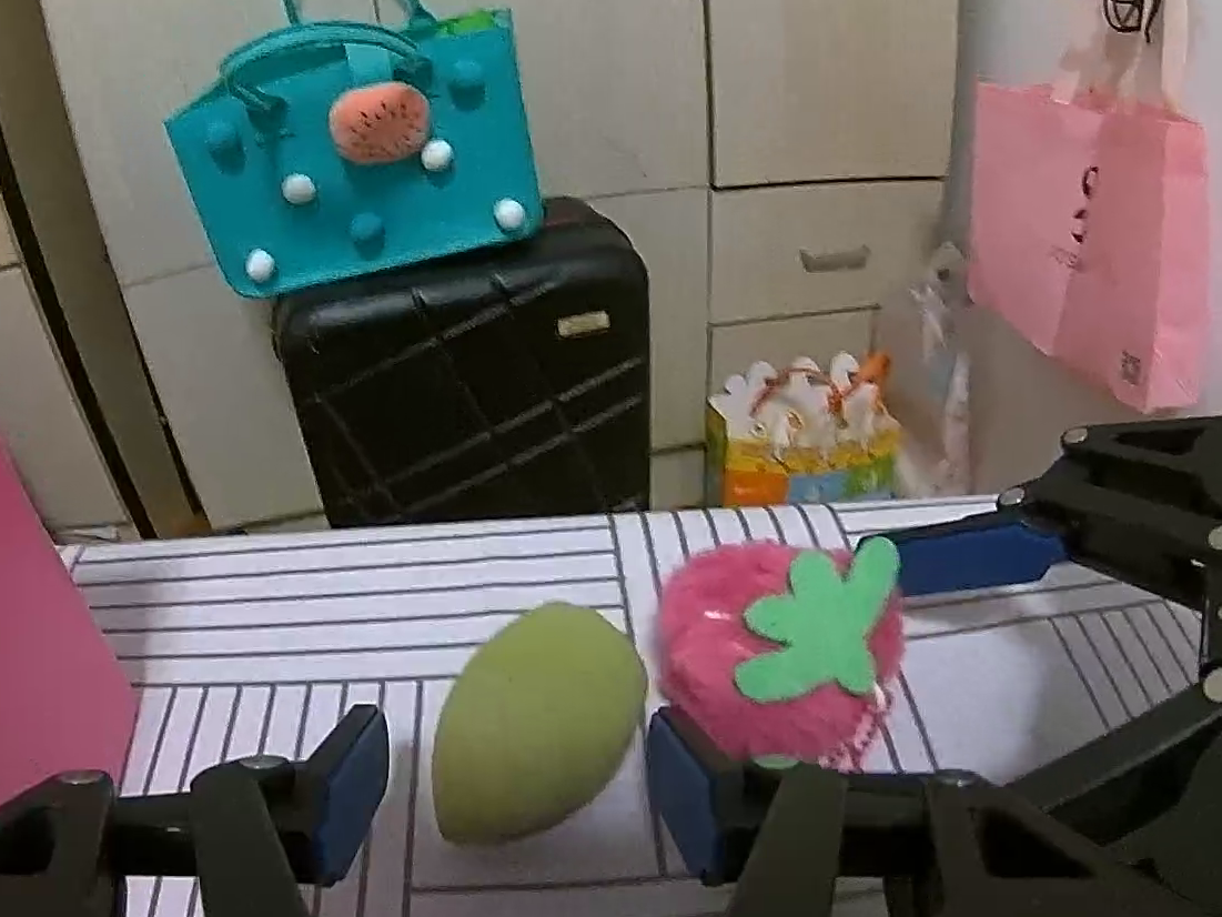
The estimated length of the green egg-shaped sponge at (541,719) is 56 mm.
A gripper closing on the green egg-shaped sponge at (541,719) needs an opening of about 36 mm.
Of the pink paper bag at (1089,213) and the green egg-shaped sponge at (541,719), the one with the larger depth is the pink paper bag.
